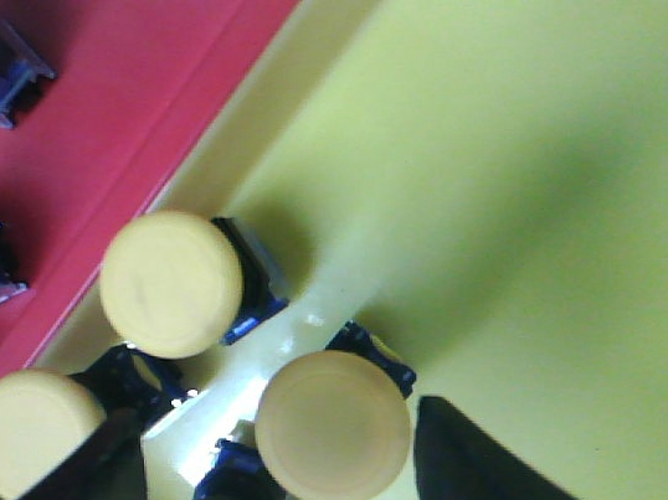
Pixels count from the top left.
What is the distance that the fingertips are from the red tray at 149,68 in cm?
around 16.9 centimeters
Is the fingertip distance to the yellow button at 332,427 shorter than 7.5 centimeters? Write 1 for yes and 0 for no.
1
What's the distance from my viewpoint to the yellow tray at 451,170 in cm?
around 21.2 centimeters
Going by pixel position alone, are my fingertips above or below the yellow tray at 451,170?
below
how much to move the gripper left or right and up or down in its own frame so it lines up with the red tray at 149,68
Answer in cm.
4.8 centimeters to the left and 6.6 centimeters up
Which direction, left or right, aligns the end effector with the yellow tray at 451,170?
right
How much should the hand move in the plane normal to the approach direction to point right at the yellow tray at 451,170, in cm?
6.1 centimeters to the right and 3.4 centimeters up
